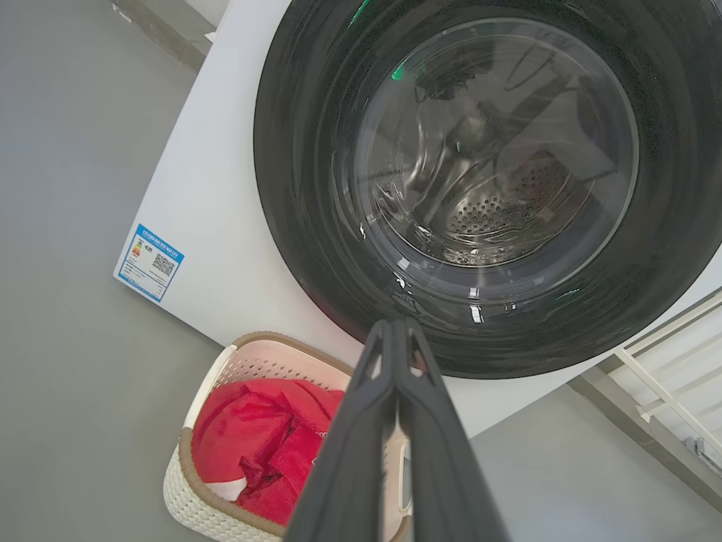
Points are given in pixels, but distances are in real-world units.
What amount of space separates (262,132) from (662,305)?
0.437 meters

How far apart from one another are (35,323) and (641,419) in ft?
4.629

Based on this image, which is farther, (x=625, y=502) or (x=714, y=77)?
(x=625, y=502)

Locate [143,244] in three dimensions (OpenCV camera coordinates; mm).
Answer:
(-262, -33, 472)

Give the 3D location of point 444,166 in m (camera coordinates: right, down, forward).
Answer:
(0.090, -0.113, 0.386)

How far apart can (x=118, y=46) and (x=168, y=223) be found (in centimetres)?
60.7

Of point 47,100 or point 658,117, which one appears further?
point 47,100

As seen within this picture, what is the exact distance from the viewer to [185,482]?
12.73 inches

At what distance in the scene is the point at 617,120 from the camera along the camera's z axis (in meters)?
0.308

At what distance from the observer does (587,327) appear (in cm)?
37.5

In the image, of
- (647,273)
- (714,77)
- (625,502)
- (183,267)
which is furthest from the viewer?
(625,502)

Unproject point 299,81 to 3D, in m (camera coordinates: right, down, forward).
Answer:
(-0.052, -0.163, 0.317)

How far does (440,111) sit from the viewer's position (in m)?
0.356

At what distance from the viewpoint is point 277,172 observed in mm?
374

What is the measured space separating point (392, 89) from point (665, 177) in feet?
0.890

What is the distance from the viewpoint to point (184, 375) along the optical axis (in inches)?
18.67

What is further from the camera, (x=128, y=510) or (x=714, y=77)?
(x=128, y=510)

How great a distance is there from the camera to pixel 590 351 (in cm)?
38.0

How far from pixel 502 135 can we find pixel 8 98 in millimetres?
680

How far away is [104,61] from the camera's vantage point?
0.734m

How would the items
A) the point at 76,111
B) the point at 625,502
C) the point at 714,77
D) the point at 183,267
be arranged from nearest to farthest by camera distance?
1. the point at 714,77
2. the point at 183,267
3. the point at 76,111
4. the point at 625,502

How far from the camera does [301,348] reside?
0.461 metres

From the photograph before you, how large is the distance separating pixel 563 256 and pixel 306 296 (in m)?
0.307
